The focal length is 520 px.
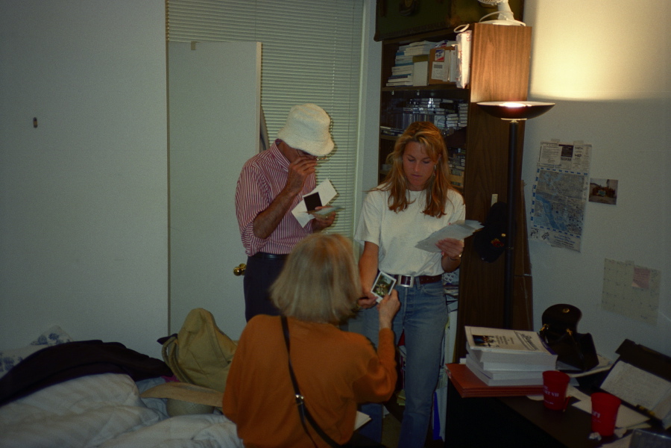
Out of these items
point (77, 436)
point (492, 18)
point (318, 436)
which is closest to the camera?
point (318, 436)

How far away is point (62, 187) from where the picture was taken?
7.68 feet

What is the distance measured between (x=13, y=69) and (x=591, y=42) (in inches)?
101

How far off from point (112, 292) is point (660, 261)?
2.38m

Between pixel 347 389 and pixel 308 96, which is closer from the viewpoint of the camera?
pixel 347 389

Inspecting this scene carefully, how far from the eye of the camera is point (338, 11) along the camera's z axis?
392 cm

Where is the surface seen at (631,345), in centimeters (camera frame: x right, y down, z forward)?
(116, 48, 204)

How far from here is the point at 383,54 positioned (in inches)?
142

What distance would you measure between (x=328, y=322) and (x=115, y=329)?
55.4 inches

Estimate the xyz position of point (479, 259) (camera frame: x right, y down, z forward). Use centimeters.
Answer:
(75, 18, 269)

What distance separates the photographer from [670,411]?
5.75 feet

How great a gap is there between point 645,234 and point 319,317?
1.43 metres

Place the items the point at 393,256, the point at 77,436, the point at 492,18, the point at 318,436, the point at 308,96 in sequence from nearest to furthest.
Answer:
the point at 318,436 → the point at 77,436 → the point at 393,256 → the point at 492,18 → the point at 308,96

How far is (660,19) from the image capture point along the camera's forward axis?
80.5 inches

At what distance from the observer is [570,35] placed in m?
2.49

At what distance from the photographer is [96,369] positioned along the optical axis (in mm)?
2148

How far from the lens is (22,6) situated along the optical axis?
2.20m

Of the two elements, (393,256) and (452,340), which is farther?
(452,340)

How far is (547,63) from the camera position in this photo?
2.63 m

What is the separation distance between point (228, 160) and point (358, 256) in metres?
1.60

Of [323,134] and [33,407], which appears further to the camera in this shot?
[323,134]

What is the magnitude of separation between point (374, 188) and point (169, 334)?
1.29 meters

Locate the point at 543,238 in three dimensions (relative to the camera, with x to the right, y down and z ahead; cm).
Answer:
(107, 7, 268)
